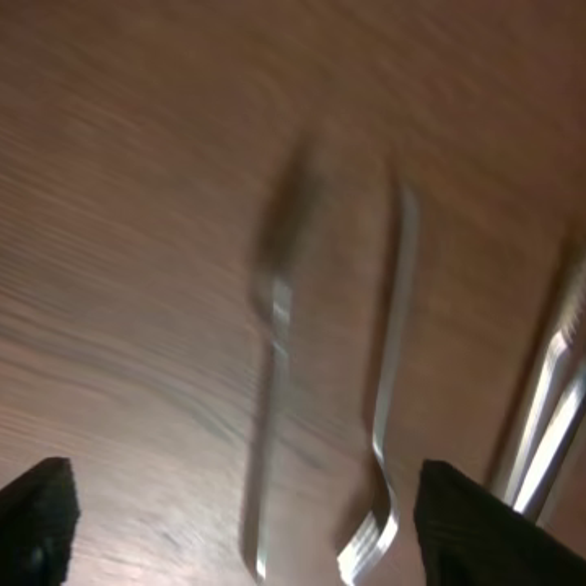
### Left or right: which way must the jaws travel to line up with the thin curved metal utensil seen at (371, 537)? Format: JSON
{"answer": "right"}

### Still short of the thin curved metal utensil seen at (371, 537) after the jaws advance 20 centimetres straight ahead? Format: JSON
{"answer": false}

